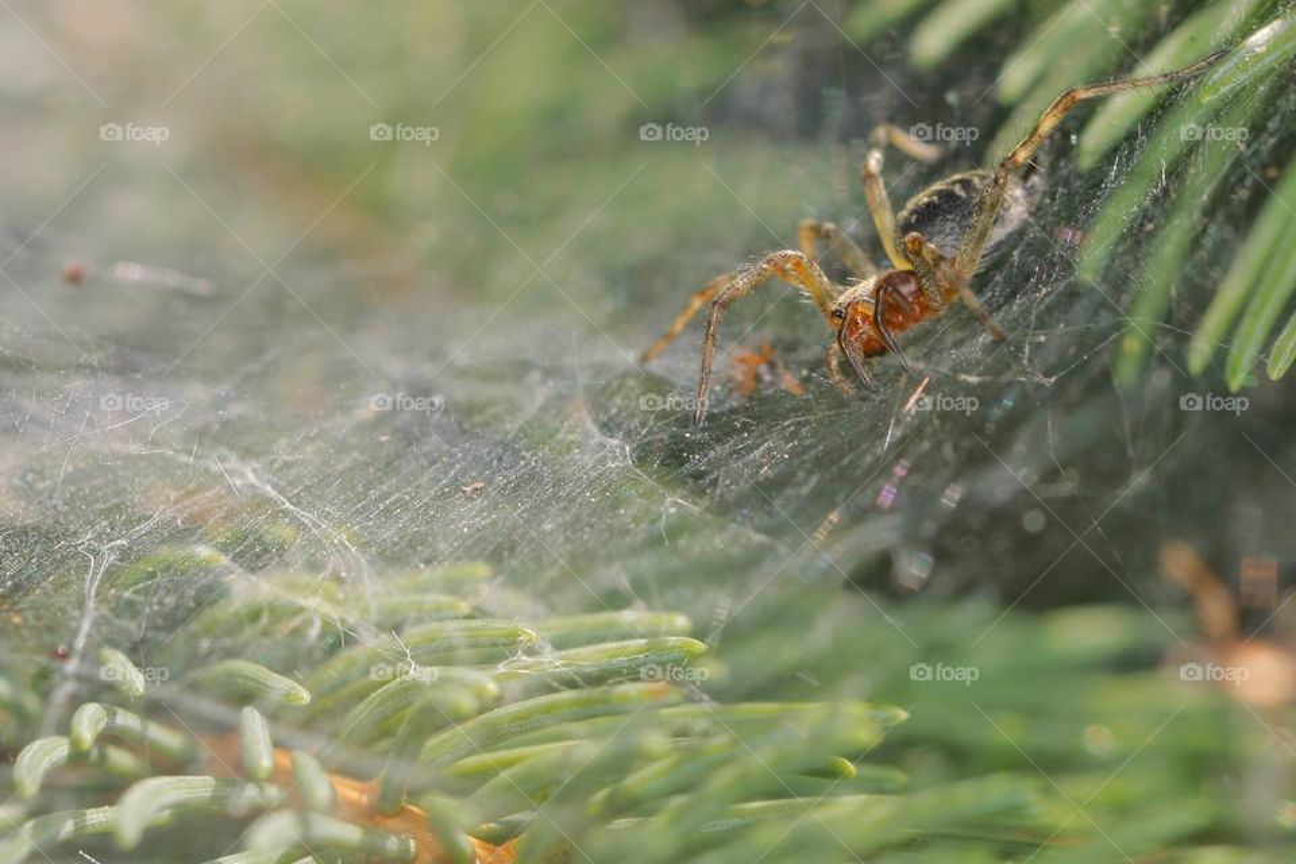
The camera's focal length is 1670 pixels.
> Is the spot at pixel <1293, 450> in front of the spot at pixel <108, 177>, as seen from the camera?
Yes
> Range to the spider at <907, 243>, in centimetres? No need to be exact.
Around 8 cm
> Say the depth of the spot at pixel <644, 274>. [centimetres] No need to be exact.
Around 9 cm
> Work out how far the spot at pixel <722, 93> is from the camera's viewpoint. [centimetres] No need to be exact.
Around 9 cm
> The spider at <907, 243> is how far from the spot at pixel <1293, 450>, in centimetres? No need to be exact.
Around 2 cm
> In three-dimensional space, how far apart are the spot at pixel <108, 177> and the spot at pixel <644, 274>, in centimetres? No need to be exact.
Around 3 cm
